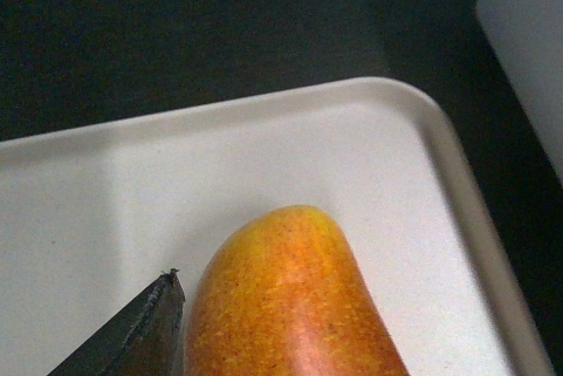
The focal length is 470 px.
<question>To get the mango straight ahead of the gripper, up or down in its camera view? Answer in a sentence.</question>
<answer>Per the wrist feed, pointing the jaws at the mango needs a move down.</answer>
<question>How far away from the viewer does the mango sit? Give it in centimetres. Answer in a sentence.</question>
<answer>From where the picture was taken, the mango is about 10.9 cm away.</answer>
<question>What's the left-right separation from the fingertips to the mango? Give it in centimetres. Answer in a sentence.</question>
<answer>Measured sideways from the fingers, the position of the mango is 1.6 cm to the left.</answer>
